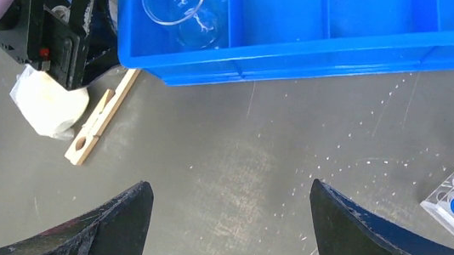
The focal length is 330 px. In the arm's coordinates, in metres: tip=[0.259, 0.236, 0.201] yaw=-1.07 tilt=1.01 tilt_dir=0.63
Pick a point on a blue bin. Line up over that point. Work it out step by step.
Blue bin: pixel (320, 7)
Where the gripper would land: (271, 187)
Error right in the picture ~ 0.051 m
Error up in the picture ~ 0.177 m
Picture right, in the arm's axes = (cos(yaw), sin(yaw)) = (cos(-1.07), sin(-1.07)) = (0.480, -0.877)
Picture up, in the arm's axes = (-sin(yaw), cos(yaw)) = (0.877, 0.480)
Move = error right * picture right + error up * picture up = 0.051 * (0.480, -0.877) + 0.177 * (0.877, 0.480) = (0.180, 0.040) m
New position = tip + move = (0.259, 0.236) + (0.180, 0.040) = (0.439, 0.276) m
Distance to move = sqrt(0.180**2 + 0.040**2) = 0.184 m
Lined up to begin with (within 0.02 m)? 0.184 >= 0.02, so no
